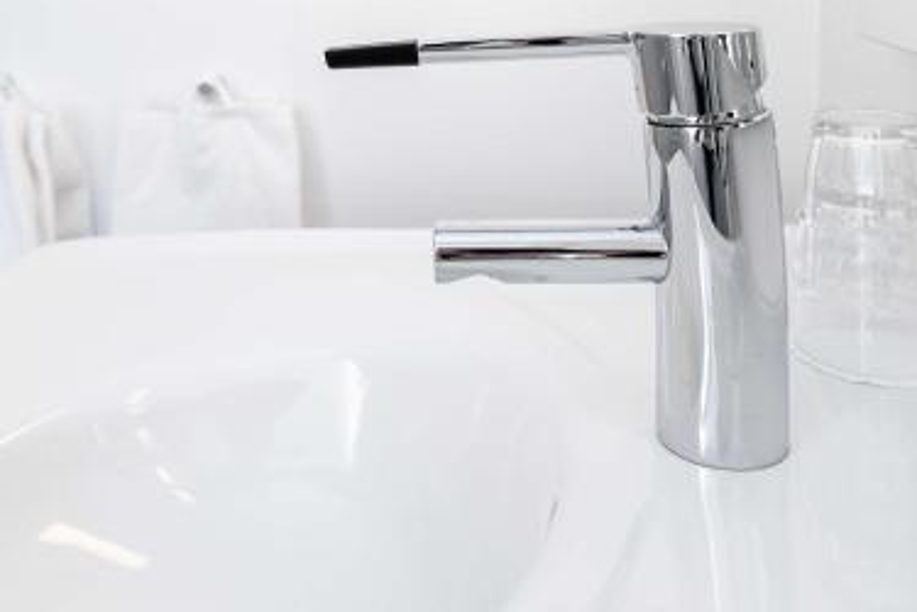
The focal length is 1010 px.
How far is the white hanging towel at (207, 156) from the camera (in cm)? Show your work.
Endpoints: (113, 158), (301, 158)
Physical size ≈ 17.2 cm
Size in pixels = 301 - 113 = 188 px
Distance = focal length * physical size / size in pixels = 1010 * 17.2 / 188 = 92.4 cm
